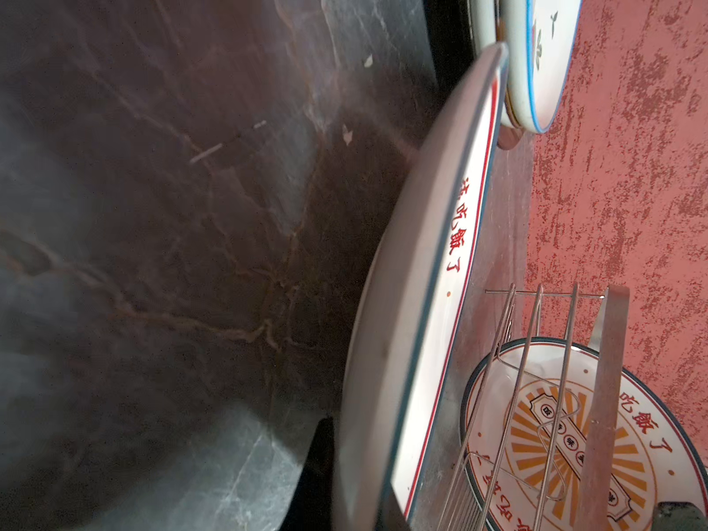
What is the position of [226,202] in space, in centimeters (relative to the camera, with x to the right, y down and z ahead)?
(-3.4, -1.6, 7.9)

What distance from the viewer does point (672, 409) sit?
622 mm

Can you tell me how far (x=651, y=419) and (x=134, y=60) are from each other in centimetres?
39.3

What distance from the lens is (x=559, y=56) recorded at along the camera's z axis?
0.766 ft

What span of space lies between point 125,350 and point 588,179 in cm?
57.2

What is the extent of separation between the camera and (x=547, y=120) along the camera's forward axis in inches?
8.24

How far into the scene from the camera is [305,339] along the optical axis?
0.371ft

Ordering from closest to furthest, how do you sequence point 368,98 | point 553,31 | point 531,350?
1. point 368,98
2. point 553,31
3. point 531,350

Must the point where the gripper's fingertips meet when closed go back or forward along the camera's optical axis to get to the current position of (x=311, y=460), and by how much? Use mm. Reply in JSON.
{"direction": "back", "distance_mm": 19}

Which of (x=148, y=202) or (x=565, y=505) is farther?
(x=565, y=505)

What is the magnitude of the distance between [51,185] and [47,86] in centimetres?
1.6

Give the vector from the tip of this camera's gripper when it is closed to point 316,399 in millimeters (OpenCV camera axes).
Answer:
(-12, 2, 30)

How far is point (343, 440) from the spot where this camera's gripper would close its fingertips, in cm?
3.4

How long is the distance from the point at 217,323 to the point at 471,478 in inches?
9.89

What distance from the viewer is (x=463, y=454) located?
24.7cm

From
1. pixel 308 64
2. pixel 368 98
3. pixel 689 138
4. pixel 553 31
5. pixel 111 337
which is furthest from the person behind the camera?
pixel 689 138

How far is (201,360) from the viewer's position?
0.080 m

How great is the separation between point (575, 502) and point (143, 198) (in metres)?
0.335

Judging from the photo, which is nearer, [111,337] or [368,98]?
[111,337]

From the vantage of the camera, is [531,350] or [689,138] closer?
[531,350]

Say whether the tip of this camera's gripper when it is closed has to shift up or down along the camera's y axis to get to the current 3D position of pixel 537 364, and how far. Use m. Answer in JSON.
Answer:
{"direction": "down", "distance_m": 0.035}

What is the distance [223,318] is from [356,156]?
7.6 centimetres

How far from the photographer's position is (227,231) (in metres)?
0.080

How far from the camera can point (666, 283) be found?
0.481 meters

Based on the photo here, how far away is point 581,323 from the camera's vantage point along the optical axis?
614 mm

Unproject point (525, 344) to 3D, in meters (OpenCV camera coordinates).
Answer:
(0.160, 0.070, 0.287)

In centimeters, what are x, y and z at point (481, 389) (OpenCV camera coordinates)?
(11.3, 10.4, 27.2)
